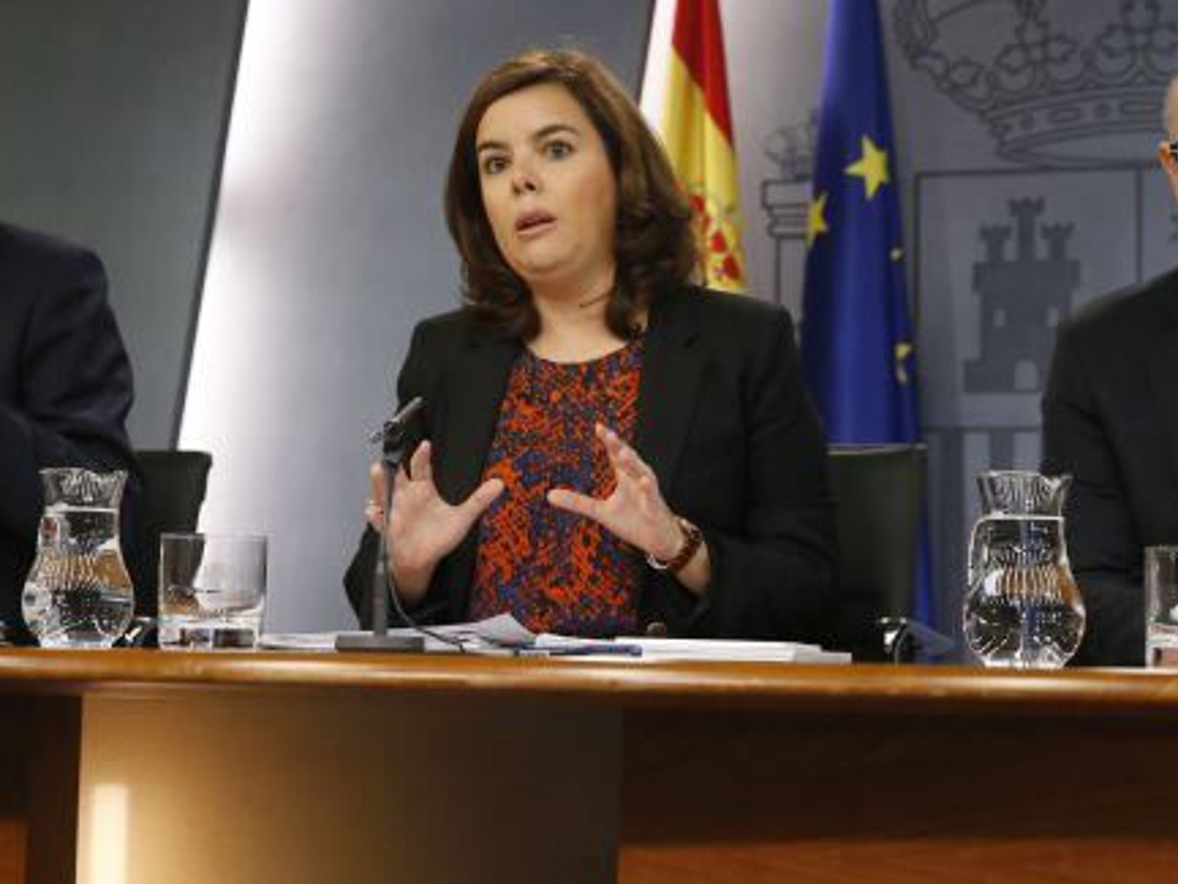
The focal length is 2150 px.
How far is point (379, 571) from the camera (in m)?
1.632
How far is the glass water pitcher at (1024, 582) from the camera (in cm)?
168.6
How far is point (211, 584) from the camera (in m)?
1.765
